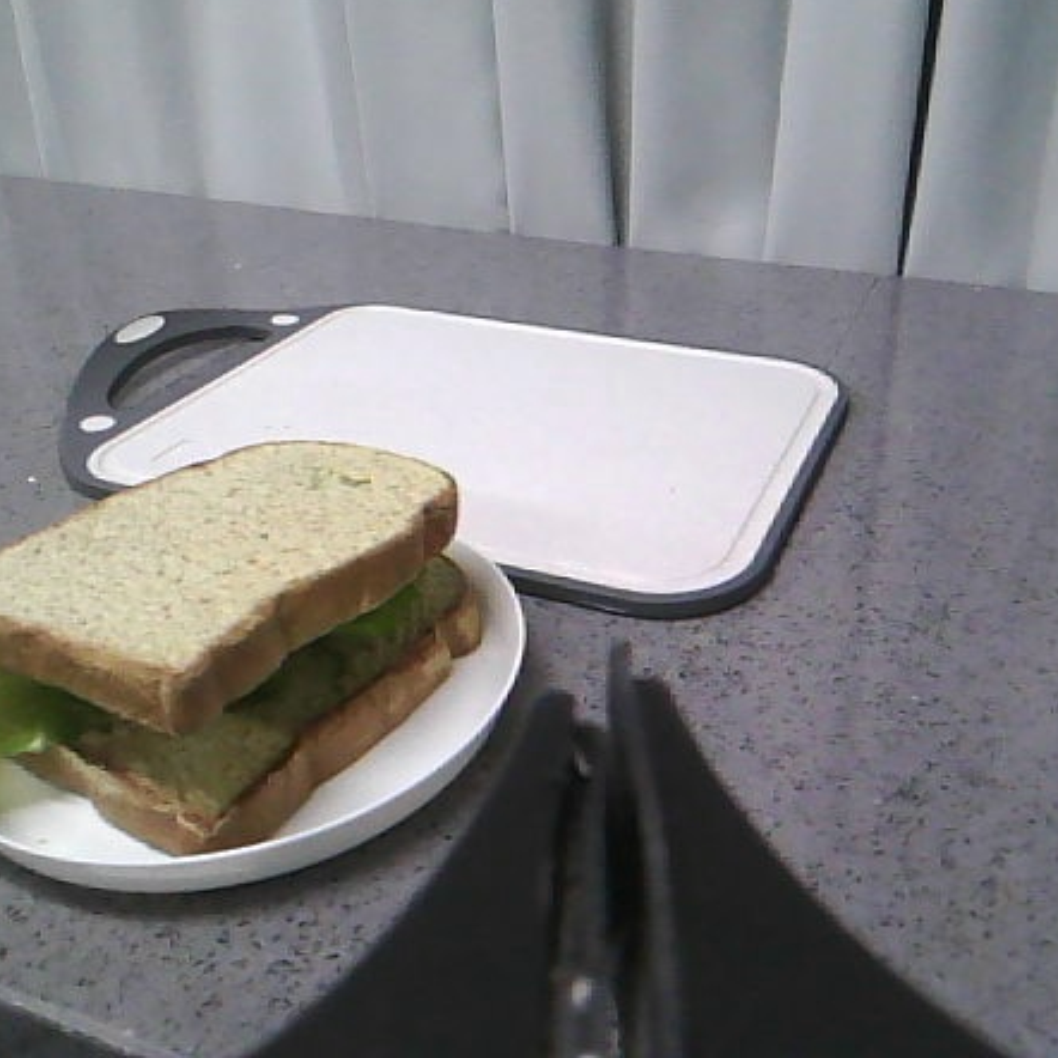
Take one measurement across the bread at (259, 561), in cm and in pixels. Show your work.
True size ≈ 13.8 cm
Opposite edges: (21, 673), (446, 474)
Size in the image = √((446 - 21)² + (673 - 474)²) = 469 px
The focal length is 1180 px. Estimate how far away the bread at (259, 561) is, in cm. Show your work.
Distance from the camera = focal length · true size / size in the image = 1180 · 13.8 / 469 = 34.7 cm
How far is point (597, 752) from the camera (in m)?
0.10
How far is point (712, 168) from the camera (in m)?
0.80
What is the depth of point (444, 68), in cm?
82.5
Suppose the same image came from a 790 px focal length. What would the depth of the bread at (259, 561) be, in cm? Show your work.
Distance from the camera = focal length · true size / size in the image = 790 · 13.8 / 469 = 23.2 cm
